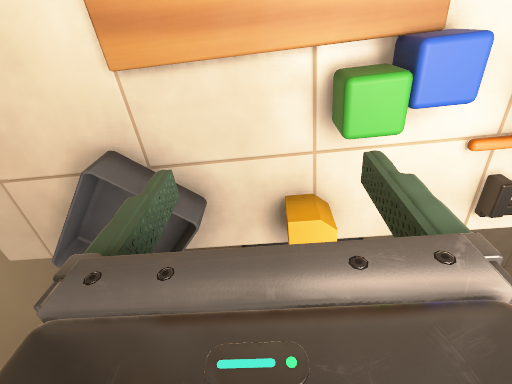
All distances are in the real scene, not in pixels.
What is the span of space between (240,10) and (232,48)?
2.7 cm

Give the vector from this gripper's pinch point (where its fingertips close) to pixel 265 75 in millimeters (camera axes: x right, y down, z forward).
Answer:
(2, -96, 84)

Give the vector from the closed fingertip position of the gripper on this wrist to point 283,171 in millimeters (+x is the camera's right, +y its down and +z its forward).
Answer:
(24, -12, 135)

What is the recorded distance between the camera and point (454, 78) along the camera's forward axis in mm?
198

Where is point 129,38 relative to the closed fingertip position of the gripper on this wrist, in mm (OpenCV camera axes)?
(-110, -116, 60)

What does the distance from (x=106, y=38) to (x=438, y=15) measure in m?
0.264

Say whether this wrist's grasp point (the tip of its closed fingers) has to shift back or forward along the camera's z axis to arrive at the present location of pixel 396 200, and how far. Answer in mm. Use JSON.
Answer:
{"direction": "back", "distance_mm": 48}

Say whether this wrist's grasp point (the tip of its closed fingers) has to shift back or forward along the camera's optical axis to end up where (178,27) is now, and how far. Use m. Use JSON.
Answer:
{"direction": "forward", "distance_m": 0.055}

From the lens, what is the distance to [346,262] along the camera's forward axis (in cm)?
6.9

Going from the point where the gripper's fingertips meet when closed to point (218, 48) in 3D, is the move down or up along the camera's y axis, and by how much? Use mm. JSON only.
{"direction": "up", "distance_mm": 109}

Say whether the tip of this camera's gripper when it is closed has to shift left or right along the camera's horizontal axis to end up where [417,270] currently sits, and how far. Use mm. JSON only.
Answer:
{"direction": "right", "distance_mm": 32}

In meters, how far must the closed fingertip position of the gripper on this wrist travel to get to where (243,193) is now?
0.153

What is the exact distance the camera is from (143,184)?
27.5 cm

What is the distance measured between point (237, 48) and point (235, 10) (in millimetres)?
26

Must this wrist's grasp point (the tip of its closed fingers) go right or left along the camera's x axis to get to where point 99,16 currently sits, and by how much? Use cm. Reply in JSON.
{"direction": "left", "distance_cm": 13.0}

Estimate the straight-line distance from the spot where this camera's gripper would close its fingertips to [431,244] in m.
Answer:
0.103

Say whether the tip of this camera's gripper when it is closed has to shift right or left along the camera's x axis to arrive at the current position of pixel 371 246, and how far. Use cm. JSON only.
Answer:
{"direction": "right", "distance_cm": 2.5}

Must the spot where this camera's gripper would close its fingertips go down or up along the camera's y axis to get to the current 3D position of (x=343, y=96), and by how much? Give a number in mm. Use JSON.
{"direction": "up", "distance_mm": 64}

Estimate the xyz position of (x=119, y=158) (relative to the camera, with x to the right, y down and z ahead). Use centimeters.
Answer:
(-14.1, -3.5, 28.3)

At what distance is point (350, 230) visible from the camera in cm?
34.0
